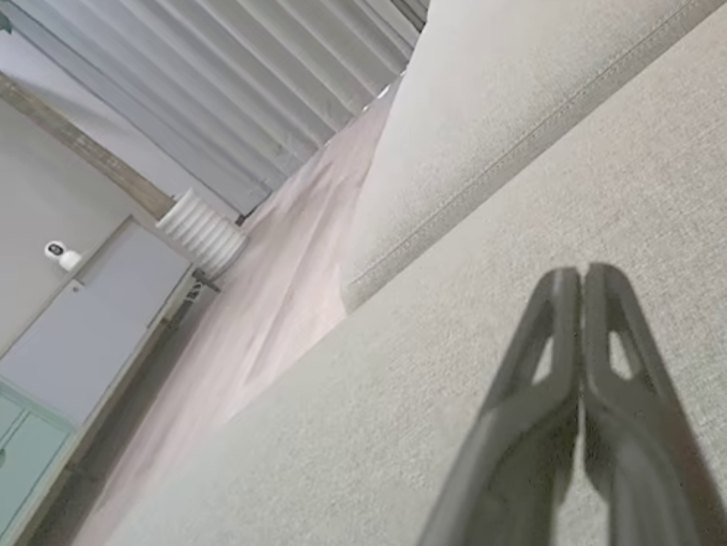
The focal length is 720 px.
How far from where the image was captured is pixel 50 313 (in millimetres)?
2900

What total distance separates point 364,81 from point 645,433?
4.13 meters

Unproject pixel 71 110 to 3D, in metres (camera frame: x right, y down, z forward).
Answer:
(-1.424, -0.827, 4.130)

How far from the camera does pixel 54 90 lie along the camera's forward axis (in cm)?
414.0

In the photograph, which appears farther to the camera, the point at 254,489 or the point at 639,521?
the point at 254,489

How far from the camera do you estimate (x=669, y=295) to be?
239 millimetres

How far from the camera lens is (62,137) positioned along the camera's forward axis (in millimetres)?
3803

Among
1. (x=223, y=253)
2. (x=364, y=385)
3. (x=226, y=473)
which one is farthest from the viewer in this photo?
(x=223, y=253)

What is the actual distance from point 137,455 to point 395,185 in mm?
2074

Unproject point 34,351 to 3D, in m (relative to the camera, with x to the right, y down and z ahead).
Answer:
(-1.044, 0.251, 2.775)

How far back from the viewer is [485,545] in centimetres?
6.5

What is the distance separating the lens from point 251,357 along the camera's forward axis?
91.43 inches

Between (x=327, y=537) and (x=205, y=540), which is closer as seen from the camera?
(x=327, y=537)

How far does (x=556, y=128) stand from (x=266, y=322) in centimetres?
193.9

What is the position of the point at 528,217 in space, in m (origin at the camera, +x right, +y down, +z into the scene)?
(0.087, -0.030, 0.385)

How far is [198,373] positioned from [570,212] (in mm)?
2483

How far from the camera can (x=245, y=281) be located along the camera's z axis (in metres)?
3.19

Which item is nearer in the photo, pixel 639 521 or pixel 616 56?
pixel 639 521

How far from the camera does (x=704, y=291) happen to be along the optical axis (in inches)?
8.87

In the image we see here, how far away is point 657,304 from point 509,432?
188 mm

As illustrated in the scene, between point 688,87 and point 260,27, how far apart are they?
393.1cm

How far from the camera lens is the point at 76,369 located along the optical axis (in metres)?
2.84

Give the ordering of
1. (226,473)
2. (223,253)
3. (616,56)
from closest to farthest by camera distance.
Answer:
(226,473) < (616,56) < (223,253)
